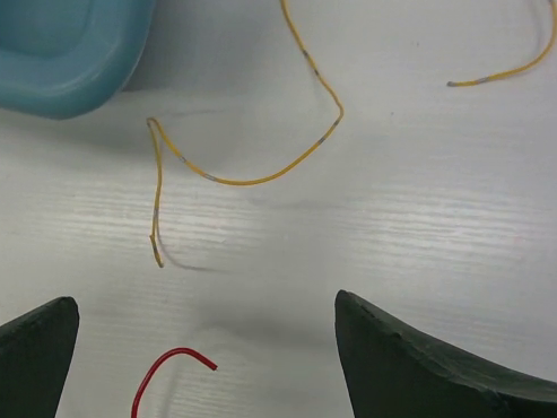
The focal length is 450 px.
| fingertip-to-teal compartment tray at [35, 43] lateral offset | left: 4 inches |
| the teal compartment tray approach depth from the jaw tips | 6 inches |
